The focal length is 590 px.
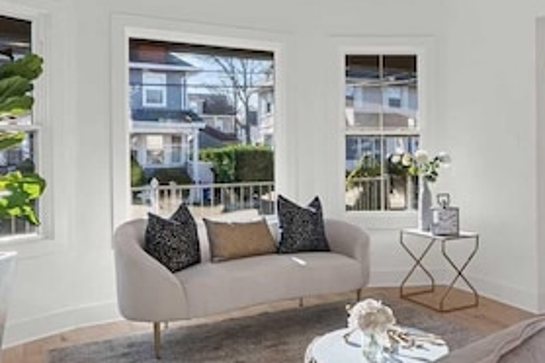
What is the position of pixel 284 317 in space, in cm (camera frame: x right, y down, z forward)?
(11, 99, 446)

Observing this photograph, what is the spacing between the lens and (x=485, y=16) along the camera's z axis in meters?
4.66

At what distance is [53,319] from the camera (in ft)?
14.4

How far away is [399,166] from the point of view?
17.7ft

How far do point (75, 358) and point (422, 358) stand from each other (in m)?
2.21

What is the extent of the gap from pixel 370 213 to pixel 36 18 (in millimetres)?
3081

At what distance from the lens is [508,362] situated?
114cm

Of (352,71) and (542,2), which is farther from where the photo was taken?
(352,71)

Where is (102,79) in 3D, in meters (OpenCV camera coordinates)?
(-1.21, -0.77, 4.53)

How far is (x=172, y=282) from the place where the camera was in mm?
3741

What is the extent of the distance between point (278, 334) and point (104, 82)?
7.28ft

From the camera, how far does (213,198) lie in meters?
5.21

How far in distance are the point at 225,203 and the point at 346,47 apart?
1.76m

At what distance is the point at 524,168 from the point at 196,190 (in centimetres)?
270

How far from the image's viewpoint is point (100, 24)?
451 centimetres

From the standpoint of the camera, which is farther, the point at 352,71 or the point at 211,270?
the point at 352,71

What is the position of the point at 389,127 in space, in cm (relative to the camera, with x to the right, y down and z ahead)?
(110, -50, 536)

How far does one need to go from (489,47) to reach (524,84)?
52 cm

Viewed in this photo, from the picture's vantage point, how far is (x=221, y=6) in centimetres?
492

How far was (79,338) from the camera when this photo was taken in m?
4.26

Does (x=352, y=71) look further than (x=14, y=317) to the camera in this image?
Yes
